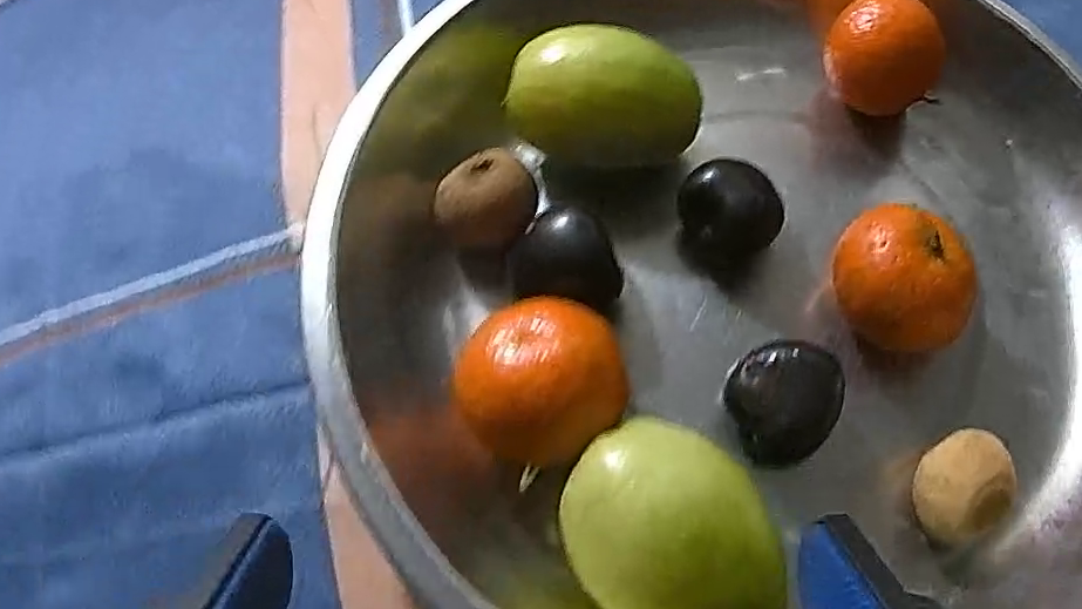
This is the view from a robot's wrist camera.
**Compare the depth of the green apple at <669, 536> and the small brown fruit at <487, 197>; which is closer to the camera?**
The green apple sits closer.

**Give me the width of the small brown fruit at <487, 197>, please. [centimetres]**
Around 2.6 centimetres, I'd say.

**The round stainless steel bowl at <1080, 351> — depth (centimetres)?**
Roughly 15.9 centimetres.

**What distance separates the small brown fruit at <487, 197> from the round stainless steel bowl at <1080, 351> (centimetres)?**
I get 16.9 centimetres.

